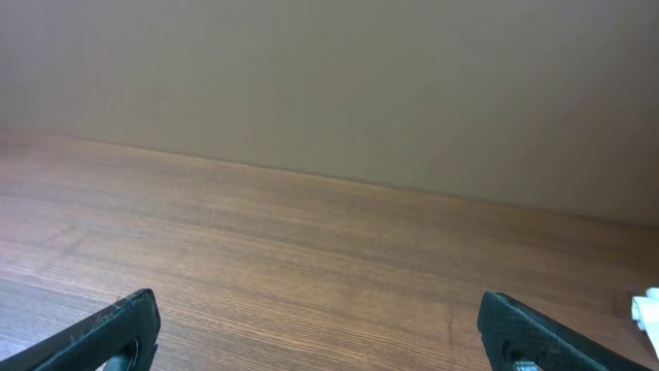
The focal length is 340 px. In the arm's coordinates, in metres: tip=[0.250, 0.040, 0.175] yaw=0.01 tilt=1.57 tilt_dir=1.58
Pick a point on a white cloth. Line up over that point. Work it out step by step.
White cloth: at (639, 310)
Where the gripper would land: below the image
Gap right in the image ≈ 0.352 m
Gap up in the image ≈ 0.196 m
Image right, in the arm's axes = (cos(yaw), sin(yaw)) = (cos(0.01), sin(0.01)) = (1.000, 0.010)
Image up, in the arm's axes = (-sin(yaw), cos(yaw)) = (-0.010, 1.000)
Move = gap right × image right + gap up × image up = 0.352 × (1.000, 0.010) + 0.196 × (-0.010, 1.000) = (0.350, 0.200) m
Goal = tip + move = (0.250, 0.040) + (0.350, 0.200) = (0.600, 0.240) m
Length of the move = √(0.350² + 0.200²) = 0.403 m
Lined up before moving (within 0.02 m)? 0.403 ≥ 0.02, so no
